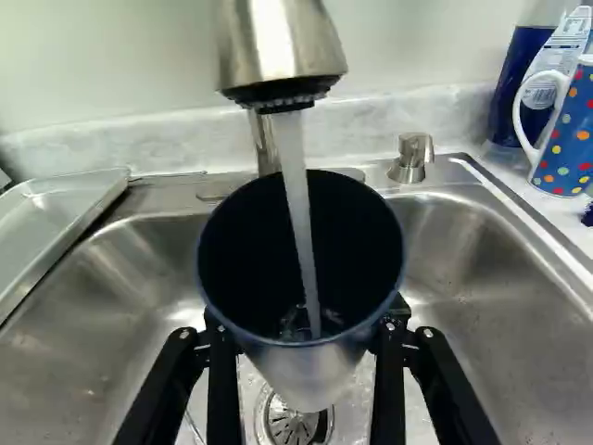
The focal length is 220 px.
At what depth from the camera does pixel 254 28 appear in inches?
2.72

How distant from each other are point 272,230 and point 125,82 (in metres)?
0.389

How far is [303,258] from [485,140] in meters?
0.419

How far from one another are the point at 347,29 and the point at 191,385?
1.368 ft

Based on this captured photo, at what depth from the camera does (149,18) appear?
0.914 ft

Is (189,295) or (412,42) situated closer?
(412,42)

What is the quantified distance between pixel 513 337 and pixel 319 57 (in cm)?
31.9

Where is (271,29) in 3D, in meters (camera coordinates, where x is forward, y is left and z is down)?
(0.068, 0.010, -0.064)

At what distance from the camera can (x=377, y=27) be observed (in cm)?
29.3

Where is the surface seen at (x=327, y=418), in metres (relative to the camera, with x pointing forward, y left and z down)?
(0.288, -0.031, 0.249)

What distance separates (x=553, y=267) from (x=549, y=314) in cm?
4.2

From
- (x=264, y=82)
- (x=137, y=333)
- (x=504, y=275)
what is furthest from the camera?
(x=137, y=333)

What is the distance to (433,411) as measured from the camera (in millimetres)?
99

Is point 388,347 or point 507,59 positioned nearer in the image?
point 388,347

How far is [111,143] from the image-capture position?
362 mm

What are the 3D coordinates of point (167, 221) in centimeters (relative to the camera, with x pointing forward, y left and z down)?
(31.5, 19.7, -1.4)

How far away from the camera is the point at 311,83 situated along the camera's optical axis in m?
0.073

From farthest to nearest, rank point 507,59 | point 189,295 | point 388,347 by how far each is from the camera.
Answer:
point 189,295 → point 507,59 → point 388,347

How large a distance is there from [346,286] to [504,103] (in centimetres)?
33.0

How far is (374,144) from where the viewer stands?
1.212ft

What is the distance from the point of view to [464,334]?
304mm

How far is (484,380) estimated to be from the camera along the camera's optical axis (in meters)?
0.271

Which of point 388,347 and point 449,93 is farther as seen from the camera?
point 449,93
